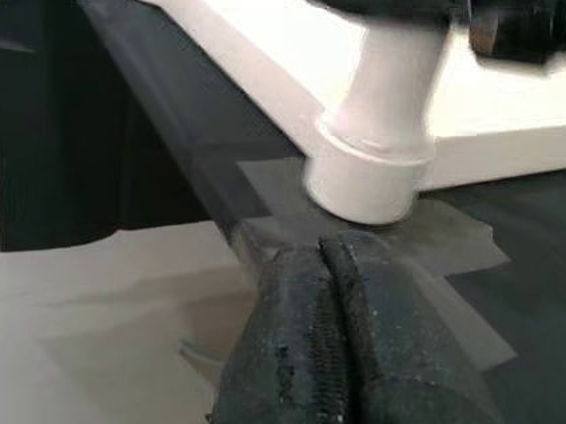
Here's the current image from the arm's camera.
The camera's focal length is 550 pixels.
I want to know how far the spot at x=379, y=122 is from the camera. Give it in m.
0.231 metres
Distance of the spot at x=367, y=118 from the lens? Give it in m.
0.231 metres
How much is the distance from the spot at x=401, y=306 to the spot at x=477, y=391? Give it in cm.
1.4 centimetres
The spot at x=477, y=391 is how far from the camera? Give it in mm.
61 millimetres
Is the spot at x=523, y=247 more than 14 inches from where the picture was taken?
nope
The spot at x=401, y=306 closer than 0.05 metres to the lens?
nope
